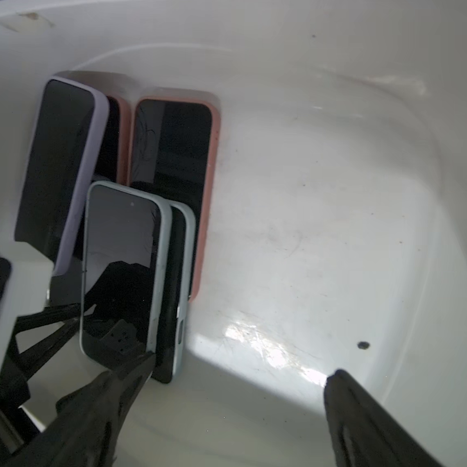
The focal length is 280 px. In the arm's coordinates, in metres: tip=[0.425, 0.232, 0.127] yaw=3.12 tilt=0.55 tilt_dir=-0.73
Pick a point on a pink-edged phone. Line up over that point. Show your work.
Pink-edged phone: at (175, 128)
Spot straight below the gripper: (291, 288)
Error right in the image: about -0.086 m
Error up in the image: about 0.106 m
Image right, in the arm's axes = (cos(yaw), sin(yaw)) = (cos(3.12), sin(3.12)) = (-1.000, 0.022)
Image up, in the arm's axes = (-sin(yaw), cos(yaw)) = (-0.022, -1.000)
Move = error right * image right + error up * image up = -0.086 * (-1.000, 0.022) + 0.106 * (-0.022, -1.000) = (0.084, -0.108) m
Target = tip + move = (0.425, 0.232) + (0.084, -0.108) = (0.509, 0.124) m
Distance to move = sqrt(0.084^2 + (-0.108)^2) = 0.137 m
Lined up to begin with (within 0.02 m)? 0.137 >= 0.02, so no
